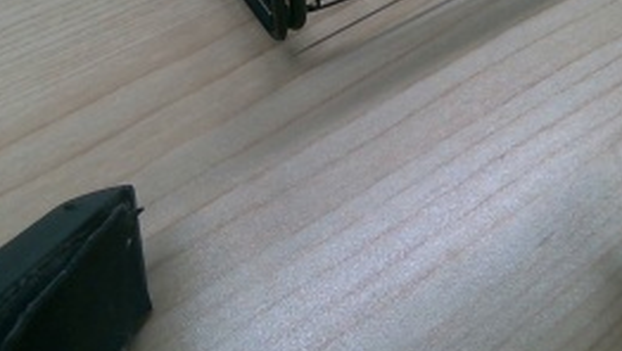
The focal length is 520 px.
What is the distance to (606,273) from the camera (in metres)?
0.10

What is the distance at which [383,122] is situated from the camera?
4.63 inches

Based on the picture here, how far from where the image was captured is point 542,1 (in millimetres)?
131

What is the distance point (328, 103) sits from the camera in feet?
0.40

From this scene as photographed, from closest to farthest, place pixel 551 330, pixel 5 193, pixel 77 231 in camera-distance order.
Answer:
pixel 77 231 < pixel 551 330 < pixel 5 193

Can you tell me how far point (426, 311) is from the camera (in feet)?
0.32

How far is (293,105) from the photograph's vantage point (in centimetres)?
12.1

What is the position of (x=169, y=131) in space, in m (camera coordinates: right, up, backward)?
(-0.032, 0.010, -0.120)

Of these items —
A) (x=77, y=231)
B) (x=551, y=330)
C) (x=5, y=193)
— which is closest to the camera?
(x=77, y=231)

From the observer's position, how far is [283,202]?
0.362 feet

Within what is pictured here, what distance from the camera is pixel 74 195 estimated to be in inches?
4.45

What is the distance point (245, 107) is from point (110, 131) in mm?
31

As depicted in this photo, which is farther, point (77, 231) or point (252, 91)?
point (252, 91)

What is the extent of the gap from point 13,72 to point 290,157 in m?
0.07

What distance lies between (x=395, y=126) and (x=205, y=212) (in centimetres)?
4.6

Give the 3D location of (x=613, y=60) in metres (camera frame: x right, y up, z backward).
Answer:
(0.074, 0.028, -0.122)

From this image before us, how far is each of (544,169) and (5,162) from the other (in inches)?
4.72

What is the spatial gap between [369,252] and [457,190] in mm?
23

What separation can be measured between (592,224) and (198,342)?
0.270ft

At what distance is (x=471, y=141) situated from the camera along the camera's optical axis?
11.4 centimetres

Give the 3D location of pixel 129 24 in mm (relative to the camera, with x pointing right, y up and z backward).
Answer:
(-47, 39, -136)

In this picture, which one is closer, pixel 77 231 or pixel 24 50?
pixel 77 231
